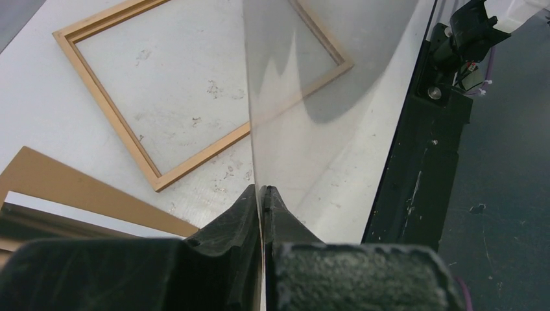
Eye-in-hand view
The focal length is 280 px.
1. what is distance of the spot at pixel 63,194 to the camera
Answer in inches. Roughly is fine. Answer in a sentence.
Looking through the camera, the spot at pixel 63,194 is about 17 inches away.
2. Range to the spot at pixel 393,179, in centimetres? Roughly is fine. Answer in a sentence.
The distance between the lens and the spot at pixel 393,179 is 52 centimetres.
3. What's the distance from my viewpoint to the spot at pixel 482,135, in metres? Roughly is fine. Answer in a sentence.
The camera is separated from the spot at pixel 482,135 by 0.57 metres.
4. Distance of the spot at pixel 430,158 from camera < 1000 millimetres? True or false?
True
